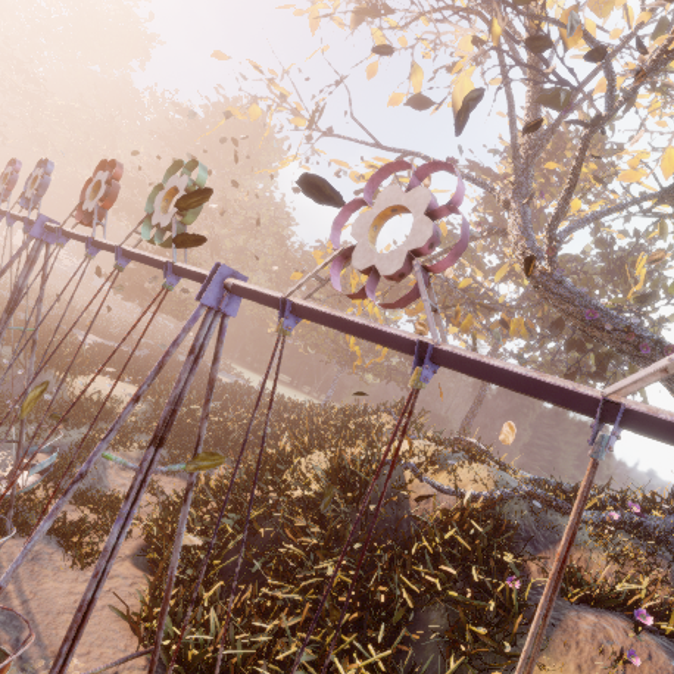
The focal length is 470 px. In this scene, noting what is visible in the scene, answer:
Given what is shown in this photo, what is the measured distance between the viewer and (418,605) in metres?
8.87

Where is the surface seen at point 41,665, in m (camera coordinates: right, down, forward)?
(-4.48, 5.02, 6.96)

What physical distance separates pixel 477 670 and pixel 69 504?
10349mm

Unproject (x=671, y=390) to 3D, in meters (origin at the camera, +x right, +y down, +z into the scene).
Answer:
(10.15, 1.66, 13.84)

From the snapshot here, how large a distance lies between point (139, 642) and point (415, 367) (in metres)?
7.86

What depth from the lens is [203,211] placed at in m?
46.4

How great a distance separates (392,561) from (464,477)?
15.5 ft

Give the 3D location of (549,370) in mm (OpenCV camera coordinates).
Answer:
(17532, 2833, 38060)

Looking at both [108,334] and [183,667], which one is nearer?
[183,667]

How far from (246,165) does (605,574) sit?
164 feet

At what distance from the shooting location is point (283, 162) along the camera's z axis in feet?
73.6

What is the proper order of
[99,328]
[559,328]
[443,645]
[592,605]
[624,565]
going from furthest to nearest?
1. [99,328]
2. [559,328]
3. [624,565]
4. [592,605]
5. [443,645]

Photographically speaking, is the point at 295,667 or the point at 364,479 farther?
the point at 364,479

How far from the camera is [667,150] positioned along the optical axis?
53.0 feet

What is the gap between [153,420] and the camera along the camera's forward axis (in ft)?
65.2

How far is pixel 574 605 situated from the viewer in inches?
368

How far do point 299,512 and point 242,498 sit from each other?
56.9 inches

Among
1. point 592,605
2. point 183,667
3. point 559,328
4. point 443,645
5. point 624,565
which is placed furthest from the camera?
point 559,328

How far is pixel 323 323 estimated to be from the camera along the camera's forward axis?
361cm

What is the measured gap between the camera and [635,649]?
8370 millimetres

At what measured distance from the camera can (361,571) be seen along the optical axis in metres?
9.14

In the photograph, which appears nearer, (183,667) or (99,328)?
(183,667)

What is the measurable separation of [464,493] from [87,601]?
30.6 ft
